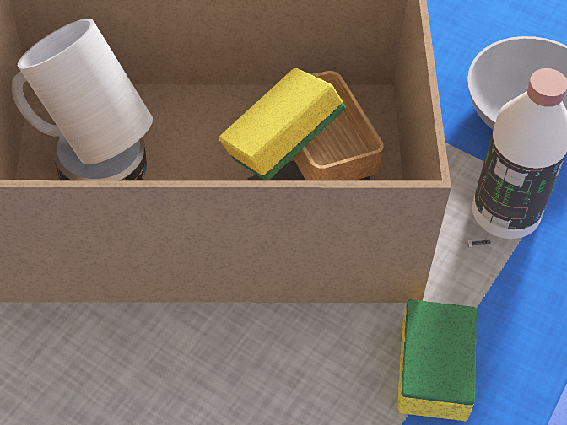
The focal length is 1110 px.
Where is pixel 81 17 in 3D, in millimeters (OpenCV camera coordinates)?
(-190, -184, 1038)

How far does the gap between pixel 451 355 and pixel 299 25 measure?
35.0 cm

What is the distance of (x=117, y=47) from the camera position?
3.517ft

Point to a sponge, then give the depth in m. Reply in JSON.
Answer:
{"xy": [438, 360], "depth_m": 0.907}

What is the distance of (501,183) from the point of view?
0.967 metres

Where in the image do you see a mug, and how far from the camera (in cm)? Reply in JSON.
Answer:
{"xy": [82, 93], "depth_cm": 93.8}

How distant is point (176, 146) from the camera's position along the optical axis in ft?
3.514

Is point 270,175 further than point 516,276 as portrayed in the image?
No

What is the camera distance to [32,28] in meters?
1.048

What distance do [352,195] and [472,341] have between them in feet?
0.568

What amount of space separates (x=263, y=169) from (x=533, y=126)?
0.736 feet

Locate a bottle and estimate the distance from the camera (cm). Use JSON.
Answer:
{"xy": [524, 158], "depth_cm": 92.8}

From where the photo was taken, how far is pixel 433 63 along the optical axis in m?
0.915

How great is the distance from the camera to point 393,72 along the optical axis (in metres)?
1.109

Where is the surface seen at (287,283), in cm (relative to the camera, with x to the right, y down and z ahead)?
(0.3, 6.1, 95.1)

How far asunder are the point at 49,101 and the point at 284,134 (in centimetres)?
20.6

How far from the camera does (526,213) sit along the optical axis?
99.1 cm

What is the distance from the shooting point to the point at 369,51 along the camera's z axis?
1.084 m

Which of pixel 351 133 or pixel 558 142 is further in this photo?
pixel 351 133
